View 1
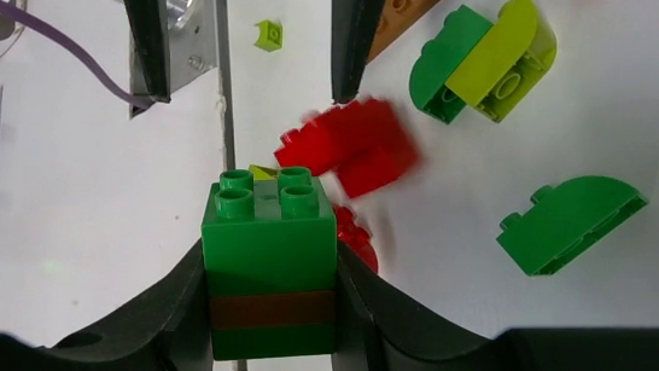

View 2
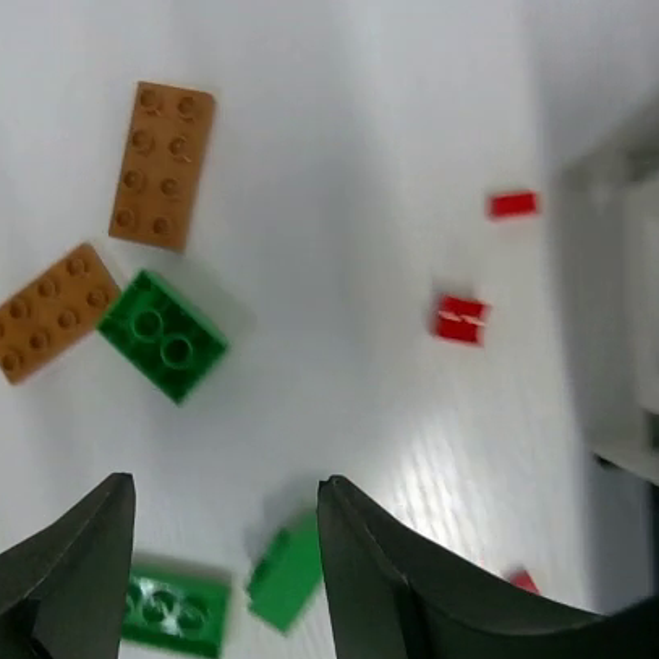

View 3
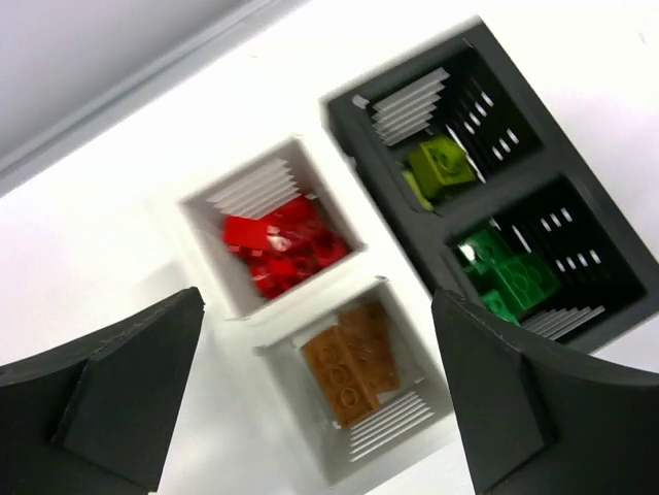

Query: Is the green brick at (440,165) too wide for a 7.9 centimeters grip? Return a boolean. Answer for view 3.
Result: False
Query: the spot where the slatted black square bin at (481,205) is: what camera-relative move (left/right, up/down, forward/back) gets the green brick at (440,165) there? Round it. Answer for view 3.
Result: Right by 1 centimeter; down by 3 centimeters; back by 6 centimeters.
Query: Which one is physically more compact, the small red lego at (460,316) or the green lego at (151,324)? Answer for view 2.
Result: The small red lego.
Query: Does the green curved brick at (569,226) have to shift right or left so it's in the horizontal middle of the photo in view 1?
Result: Left.
